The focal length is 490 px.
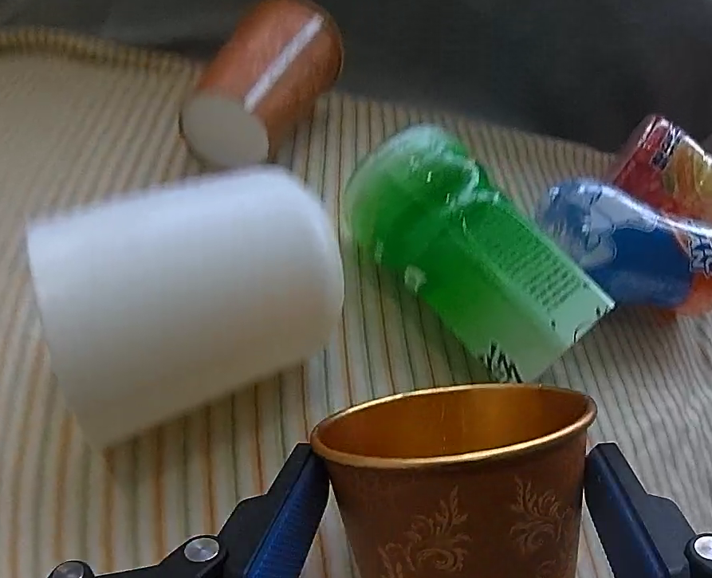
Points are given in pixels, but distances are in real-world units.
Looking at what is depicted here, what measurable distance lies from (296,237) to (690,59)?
42.6 cm

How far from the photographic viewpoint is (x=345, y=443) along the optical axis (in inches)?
4.87

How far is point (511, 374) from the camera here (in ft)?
0.593

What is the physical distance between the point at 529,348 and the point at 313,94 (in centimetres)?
17.4

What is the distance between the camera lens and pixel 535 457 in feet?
0.279

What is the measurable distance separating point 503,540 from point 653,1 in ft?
1.402

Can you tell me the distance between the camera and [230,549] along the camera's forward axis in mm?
78

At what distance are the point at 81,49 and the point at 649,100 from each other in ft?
1.601

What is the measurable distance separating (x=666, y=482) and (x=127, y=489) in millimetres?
239

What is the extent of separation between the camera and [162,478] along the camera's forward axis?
0.152m

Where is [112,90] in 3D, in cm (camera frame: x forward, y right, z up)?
(27.0, -16.2, 12.7)

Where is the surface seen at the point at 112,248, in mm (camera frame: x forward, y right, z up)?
(122, -67, 12)

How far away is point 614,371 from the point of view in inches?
9.18

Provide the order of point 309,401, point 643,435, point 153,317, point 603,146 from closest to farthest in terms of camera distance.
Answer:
1. point 153,317
2. point 309,401
3. point 643,435
4. point 603,146

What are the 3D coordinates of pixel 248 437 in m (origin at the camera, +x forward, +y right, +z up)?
(0.170, -0.041, -0.052)

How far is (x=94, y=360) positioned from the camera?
0.374 feet

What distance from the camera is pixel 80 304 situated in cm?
11.2

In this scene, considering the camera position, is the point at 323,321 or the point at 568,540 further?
the point at 323,321

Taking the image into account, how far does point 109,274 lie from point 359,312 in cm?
12.1

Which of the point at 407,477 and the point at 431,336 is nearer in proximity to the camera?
the point at 407,477

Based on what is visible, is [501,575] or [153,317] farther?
[153,317]

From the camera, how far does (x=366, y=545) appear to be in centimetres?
9.9

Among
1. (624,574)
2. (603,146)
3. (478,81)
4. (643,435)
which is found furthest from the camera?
(603,146)
